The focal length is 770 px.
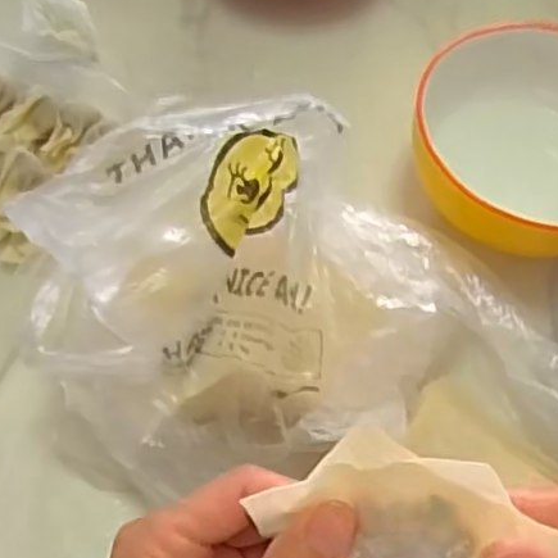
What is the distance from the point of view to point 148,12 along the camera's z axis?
1.552 feet

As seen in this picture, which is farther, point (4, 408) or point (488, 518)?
point (4, 408)

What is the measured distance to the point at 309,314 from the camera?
0.28 metres

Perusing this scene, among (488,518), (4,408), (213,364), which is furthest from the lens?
(4,408)

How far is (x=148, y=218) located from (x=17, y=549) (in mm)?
161

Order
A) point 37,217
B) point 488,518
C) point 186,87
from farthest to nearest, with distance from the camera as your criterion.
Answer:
point 186,87
point 37,217
point 488,518

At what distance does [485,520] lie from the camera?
225 mm

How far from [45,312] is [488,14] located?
35.1cm

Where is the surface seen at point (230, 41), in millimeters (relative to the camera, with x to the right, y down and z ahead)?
(-30, -145, 468)

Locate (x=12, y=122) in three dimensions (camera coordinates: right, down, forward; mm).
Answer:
(-144, -84, 405)

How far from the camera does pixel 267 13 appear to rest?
1.572ft

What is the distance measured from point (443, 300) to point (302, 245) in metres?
0.06

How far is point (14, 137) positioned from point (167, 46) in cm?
11.3

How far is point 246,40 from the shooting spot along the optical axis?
47.0 centimetres

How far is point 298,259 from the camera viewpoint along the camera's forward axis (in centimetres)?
28.4

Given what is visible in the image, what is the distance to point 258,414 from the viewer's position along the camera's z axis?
29.4 centimetres

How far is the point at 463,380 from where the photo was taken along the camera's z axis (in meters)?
0.37

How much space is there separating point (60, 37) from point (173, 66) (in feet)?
0.22

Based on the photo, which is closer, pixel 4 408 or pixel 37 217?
pixel 37 217

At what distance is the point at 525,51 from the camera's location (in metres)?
0.40

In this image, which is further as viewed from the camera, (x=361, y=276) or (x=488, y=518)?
(x=361, y=276)

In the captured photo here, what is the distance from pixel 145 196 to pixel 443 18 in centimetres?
29.4

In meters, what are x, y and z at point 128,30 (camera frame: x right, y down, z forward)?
(-0.092, -0.152, 0.463)
